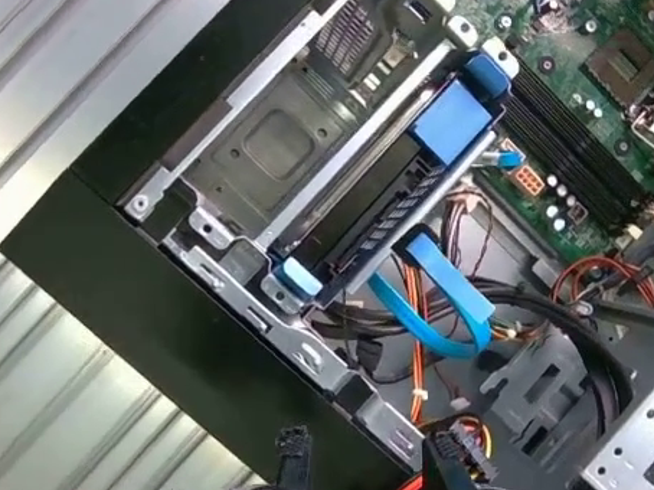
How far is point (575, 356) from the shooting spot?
1.124 ft

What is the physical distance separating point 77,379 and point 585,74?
392mm

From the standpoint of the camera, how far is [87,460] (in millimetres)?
366

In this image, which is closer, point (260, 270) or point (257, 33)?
point (257, 33)

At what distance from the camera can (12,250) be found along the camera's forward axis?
0.187 meters

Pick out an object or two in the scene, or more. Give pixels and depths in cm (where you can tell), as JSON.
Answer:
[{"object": "blue cable", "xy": [454, 281]}, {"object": "disk", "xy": [365, 214], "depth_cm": 22.3}]

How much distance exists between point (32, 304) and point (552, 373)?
325mm

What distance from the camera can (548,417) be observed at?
39.4 centimetres

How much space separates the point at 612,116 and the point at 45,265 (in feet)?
1.194

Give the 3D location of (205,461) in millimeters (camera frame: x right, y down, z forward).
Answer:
(-81, 144, 376)

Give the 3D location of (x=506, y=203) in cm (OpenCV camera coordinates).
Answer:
(12.2, -2.8, 38.7)

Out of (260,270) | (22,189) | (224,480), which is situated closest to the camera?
(260,270)

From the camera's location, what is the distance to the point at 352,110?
1.232 feet

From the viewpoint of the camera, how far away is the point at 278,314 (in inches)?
8.31

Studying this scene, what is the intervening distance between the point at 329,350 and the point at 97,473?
0.245 metres

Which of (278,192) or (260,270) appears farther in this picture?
(278,192)

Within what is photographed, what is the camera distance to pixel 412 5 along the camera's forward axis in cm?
23.2

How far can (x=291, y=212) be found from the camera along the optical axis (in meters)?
0.218
